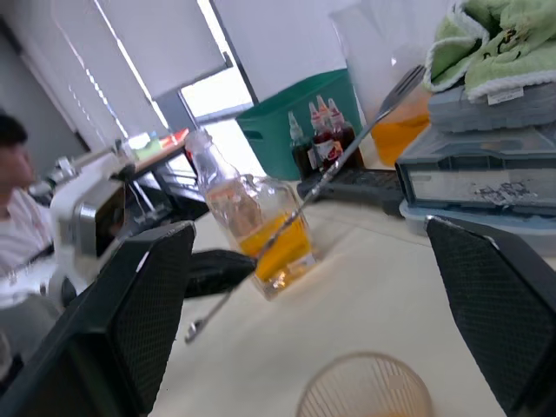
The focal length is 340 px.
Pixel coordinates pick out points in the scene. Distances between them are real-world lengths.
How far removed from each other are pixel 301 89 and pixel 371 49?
33.9 cm

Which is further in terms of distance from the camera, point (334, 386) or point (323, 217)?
point (323, 217)

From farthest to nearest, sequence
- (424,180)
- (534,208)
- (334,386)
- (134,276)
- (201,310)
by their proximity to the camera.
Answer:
(201,310)
(424,180)
(534,208)
(334,386)
(134,276)

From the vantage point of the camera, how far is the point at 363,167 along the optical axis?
0.597m

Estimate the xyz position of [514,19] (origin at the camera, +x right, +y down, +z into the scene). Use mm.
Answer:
(218, -170, 305)

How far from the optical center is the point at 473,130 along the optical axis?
0.365m

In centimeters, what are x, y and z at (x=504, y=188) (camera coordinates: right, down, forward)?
(21.5, -1.6, 31.5)

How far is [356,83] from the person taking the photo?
54.7 cm

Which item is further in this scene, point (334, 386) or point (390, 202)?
point (390, 202)

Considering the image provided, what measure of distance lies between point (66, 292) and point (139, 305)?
0.190m

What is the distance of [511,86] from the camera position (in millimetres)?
297

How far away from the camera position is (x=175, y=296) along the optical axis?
0.083 metres

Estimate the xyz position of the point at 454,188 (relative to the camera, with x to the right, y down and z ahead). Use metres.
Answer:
(0.185, -0.018, 0.349)

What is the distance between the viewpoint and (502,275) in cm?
6.8

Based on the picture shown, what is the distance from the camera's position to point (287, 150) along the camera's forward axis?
65.4cm

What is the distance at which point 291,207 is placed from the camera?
393 mm

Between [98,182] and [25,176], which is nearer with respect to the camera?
[98,182]

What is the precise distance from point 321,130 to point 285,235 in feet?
0.887

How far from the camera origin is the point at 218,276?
224 mm

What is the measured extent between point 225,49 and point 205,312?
125.2 centimetres

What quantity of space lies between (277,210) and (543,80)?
0.275 m

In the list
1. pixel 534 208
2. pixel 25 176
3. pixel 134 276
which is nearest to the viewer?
pixel 134 276

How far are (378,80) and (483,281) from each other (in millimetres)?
483
